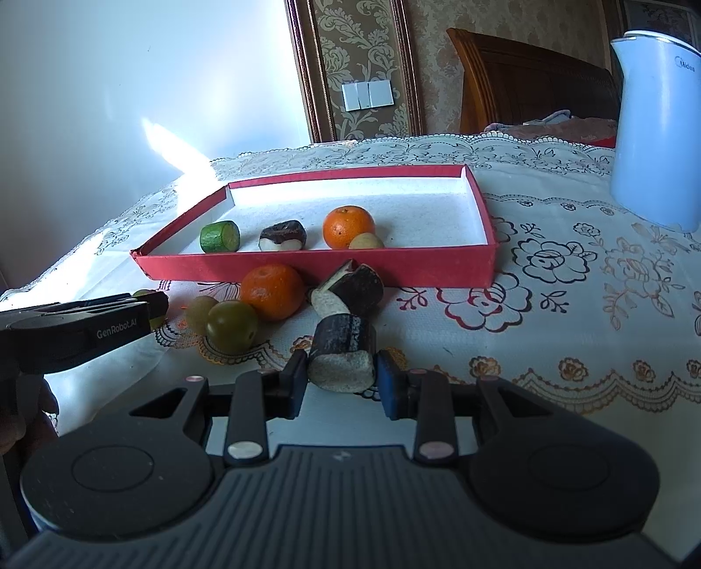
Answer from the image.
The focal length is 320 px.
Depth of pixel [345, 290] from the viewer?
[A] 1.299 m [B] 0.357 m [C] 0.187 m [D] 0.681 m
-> [C] 0.187 m
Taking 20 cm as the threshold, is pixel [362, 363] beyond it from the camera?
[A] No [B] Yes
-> [A] No
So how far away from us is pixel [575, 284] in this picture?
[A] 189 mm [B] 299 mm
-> [A] 189 mm
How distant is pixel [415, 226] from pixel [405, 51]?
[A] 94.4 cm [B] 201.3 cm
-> [A] 94.4 cm
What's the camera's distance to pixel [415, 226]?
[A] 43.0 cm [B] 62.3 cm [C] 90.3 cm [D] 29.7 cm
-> [D] 29.7 cm
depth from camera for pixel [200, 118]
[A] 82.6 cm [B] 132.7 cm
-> [A] 82.6 cm
